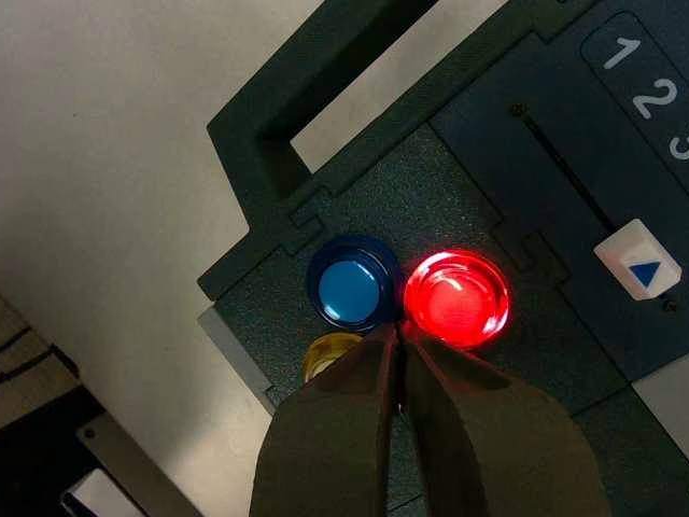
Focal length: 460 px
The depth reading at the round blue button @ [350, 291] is 14.2 cm.
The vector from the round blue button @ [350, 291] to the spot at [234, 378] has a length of 16.5 cm.
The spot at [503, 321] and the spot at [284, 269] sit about 7.3 cm from each other.
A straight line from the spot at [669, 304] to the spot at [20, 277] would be 36.4 cm long.
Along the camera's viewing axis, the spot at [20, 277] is 31.7 cm out.
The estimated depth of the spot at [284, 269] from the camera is 15.8 cm.
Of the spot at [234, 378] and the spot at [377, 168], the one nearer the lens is the spot at [377, 168].
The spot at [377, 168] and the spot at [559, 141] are 5.2 cm apart.
